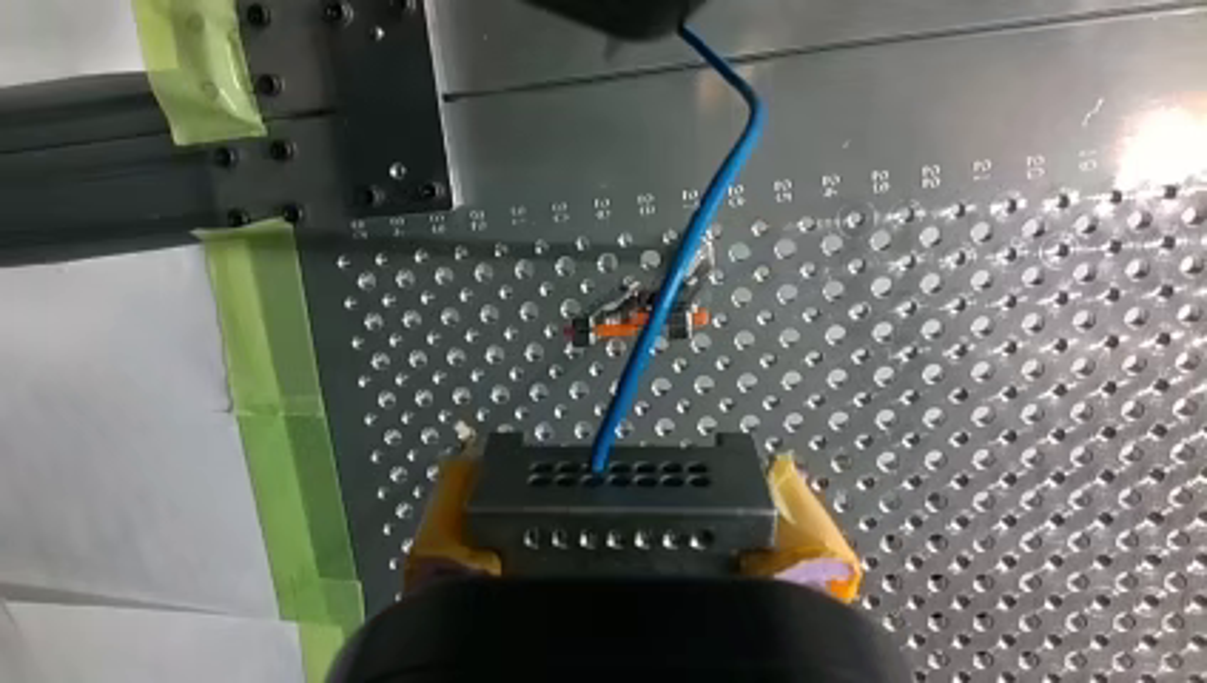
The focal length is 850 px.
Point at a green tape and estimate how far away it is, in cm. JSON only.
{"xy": [189, 38], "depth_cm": 39.9}
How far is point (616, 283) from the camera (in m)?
0.394
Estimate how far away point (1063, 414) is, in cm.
37.1
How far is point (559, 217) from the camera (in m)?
0.392
